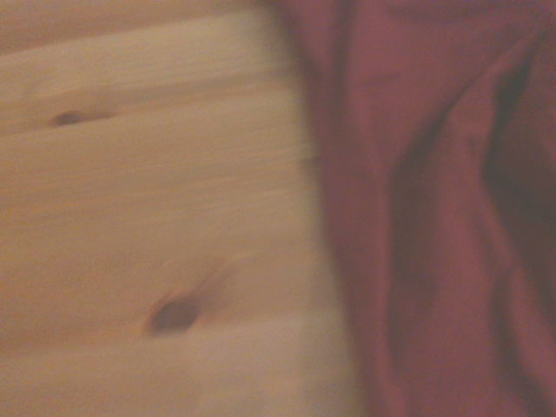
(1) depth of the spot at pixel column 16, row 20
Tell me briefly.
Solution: The spot at pixel column 16, row 20 sits about 33.9 centimetres away.
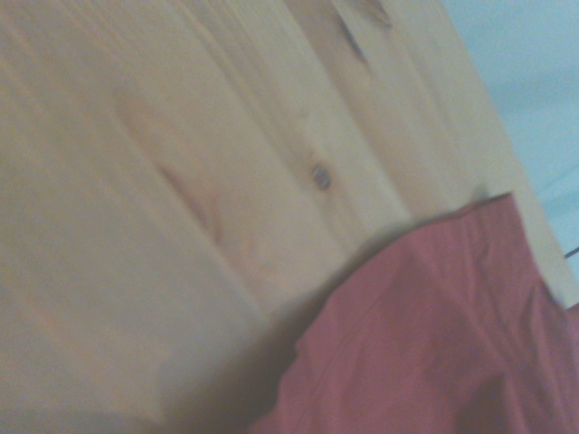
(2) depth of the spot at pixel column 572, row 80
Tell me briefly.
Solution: The spot at pixel column 572, row 80 sits about 71.3 centimetres away.
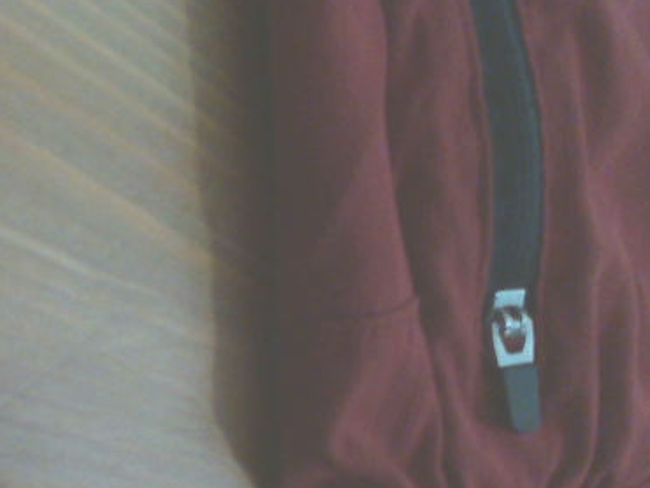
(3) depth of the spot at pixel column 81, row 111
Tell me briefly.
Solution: The spot at pixel column 81, row 111 sits about 12.2 centimetres away.
